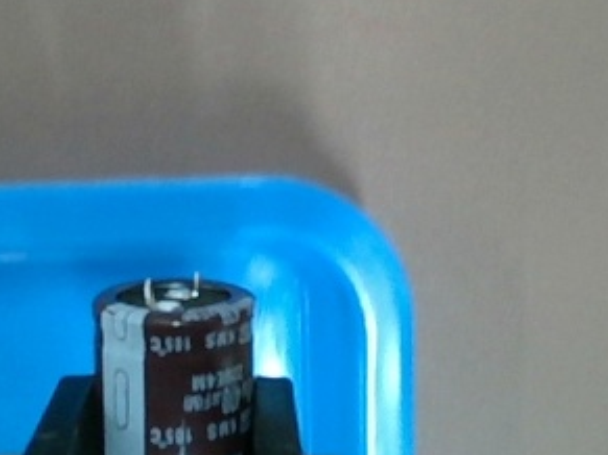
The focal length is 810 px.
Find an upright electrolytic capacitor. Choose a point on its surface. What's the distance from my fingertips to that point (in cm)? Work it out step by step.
Where the fingertips would meet: at (173, 452), depth ≈ 16.4 cm
Upright electrolytic capacitor: at (174, 424), depth ≈ 13.5 cm
Forward = object depth − fingertip depth = 13.5 − 16.4 = -2.9 cm
Right of the fingertips ≈ 0.2 cm
Down from the fingertips ≈ -1.6 cm
Distance = √(forward² + right² + down²) = √((-2.9)² + 0.2² + (-1.6)²) = 3.3 cm
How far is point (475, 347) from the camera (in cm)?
23.0
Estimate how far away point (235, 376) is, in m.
0.14
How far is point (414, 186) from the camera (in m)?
0.22
